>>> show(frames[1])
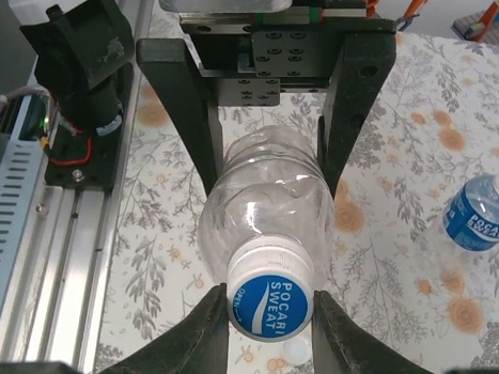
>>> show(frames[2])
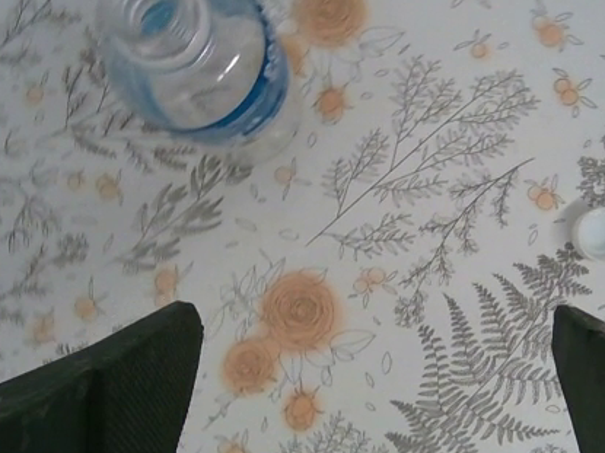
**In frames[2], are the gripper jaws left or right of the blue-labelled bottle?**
right

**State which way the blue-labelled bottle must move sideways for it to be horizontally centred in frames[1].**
left

